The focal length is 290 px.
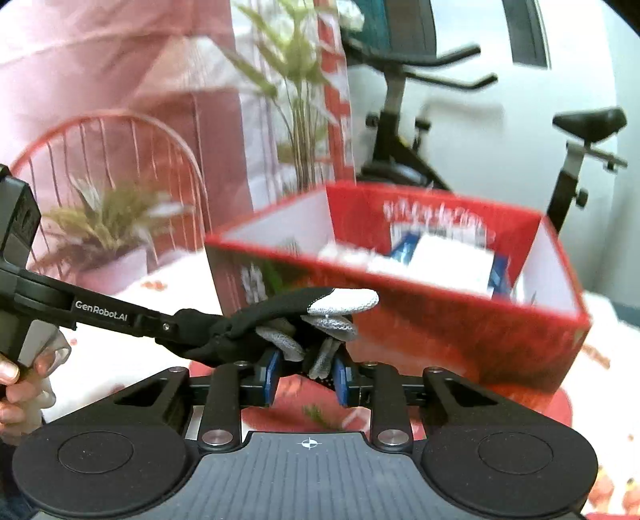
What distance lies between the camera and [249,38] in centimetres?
48.3

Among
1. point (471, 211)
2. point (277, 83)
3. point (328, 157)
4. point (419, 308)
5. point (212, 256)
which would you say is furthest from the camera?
point (328, 157)

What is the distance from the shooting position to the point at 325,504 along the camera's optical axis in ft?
0.130

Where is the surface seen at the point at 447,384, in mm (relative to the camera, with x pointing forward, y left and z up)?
(80, -43, -32)

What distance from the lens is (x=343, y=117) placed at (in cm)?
77.8

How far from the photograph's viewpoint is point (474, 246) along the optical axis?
331 millimetres

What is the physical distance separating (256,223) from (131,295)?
28.7 cm

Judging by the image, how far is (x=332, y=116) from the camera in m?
0.743

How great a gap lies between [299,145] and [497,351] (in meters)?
0.677

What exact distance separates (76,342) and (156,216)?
0.856 feet

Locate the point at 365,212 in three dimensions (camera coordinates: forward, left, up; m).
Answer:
(0.402, -0.082, 0.093)

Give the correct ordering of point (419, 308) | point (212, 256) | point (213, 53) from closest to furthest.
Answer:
1. point (419, 308)
2. point (212, 256)
3. point (213, 53)

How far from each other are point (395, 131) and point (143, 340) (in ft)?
2.927

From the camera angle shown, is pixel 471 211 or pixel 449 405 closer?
pixel 449 405

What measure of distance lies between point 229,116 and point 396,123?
557mm

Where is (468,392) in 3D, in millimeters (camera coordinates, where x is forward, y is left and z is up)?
(73, -47, -32)

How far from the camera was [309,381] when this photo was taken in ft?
0.887

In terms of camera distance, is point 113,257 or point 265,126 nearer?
point 113,257

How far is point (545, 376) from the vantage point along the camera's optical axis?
13.3 centimetres

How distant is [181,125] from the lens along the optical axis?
1.505 ft

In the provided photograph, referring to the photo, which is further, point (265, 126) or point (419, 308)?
point (265, 126)

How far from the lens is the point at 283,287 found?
227 millimetres

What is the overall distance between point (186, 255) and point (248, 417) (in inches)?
16.05
